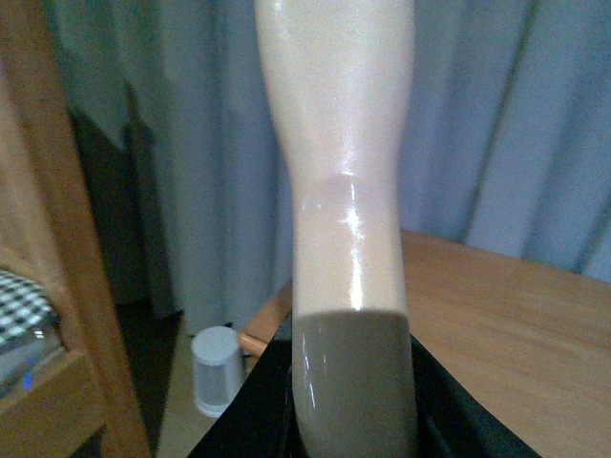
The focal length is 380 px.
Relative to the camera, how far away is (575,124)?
518mm

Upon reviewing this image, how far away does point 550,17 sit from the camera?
0.495 metres

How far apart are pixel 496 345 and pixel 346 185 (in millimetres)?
482

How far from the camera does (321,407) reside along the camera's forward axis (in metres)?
0.065

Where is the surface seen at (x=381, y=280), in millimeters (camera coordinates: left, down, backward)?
(-14, 9, -70)

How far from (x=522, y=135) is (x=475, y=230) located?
0.173 m

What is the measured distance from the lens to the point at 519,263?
0.653 m

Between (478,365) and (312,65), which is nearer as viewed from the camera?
(312,65)

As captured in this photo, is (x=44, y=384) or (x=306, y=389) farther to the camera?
(x=44, y=384)

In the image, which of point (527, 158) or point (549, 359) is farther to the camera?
point (527, 158)

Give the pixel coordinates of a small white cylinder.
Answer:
(217, 367)

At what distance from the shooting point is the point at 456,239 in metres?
0.717

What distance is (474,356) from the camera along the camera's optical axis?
454 millimetres

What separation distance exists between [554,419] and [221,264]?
663 millimetres

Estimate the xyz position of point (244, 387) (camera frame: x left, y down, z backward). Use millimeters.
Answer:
(11, 28, -69)

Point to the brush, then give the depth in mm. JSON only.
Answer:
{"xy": [341, 154], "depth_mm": 77}

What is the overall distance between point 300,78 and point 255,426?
68mm

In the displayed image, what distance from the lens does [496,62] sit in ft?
1.837

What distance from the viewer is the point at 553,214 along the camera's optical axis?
59.2 centimetres
